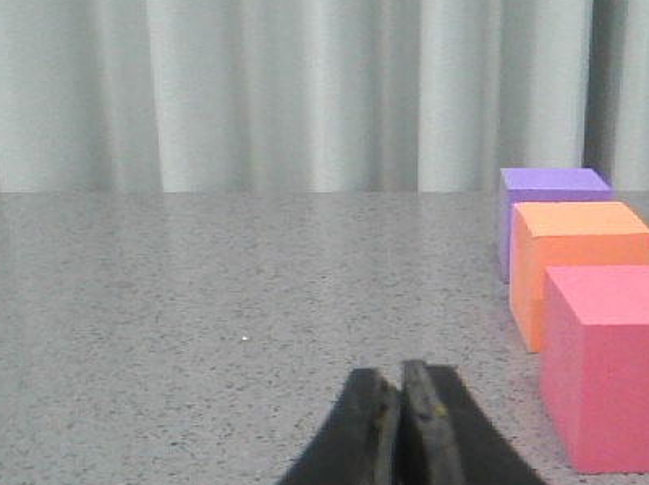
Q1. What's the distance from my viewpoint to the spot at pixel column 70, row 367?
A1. 39.0 centimeters

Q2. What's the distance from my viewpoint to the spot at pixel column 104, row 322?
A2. 44.0 centimeters

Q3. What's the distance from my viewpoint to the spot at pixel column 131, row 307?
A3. 45.8 centimeters

